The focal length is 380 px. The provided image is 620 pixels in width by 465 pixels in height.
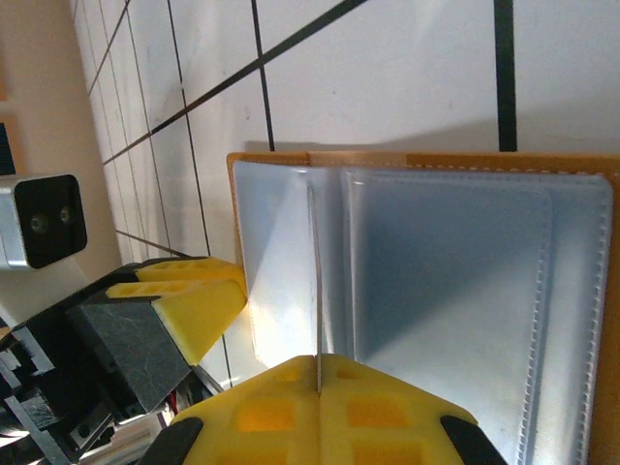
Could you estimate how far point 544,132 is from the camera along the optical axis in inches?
2.94

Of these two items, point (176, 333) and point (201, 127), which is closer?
point (176, 333)

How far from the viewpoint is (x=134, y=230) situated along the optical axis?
1.506 feet

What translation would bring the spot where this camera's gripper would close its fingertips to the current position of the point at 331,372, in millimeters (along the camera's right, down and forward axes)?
(3, -6, -13)

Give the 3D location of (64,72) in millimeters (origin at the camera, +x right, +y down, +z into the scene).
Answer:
(-383, -256, 591)

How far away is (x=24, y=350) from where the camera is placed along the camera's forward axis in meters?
0.16

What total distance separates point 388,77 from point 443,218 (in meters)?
0.04

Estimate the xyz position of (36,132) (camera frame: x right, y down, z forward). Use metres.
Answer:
(-0.422, -0.161, 0.584)

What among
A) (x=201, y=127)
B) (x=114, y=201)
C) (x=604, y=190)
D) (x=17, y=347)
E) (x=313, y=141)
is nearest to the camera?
(x=604, y=190)

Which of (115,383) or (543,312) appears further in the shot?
(115,383)

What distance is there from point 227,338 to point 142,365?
89 mm

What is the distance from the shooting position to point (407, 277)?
99 millimetres

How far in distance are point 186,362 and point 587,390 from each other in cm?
14.5

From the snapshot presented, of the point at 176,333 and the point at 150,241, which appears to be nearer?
the point at 176,333

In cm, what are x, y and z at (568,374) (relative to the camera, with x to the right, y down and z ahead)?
(4.9, 2.6, 7.2)

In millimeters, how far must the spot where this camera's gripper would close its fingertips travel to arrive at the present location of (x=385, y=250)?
37

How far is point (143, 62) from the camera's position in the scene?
0.29 meters

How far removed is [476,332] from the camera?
0.281 feet

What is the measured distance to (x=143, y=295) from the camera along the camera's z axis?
168 millimetres

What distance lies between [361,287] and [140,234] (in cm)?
37.8

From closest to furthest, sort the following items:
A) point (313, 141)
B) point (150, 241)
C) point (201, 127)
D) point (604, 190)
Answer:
point (604, 190)
point (313, 141)
point (201, 127)
point (150, 241)

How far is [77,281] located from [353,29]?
0.615 feet

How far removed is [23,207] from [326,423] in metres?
0.17

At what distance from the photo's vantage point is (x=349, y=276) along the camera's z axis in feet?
0.39

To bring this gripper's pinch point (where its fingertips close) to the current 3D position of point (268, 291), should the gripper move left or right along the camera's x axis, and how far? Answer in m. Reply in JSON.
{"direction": "left", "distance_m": 0.019}

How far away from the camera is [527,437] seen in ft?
0.27

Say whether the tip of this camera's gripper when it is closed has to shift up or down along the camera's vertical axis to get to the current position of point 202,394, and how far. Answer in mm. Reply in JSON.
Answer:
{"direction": "down", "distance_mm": 102}
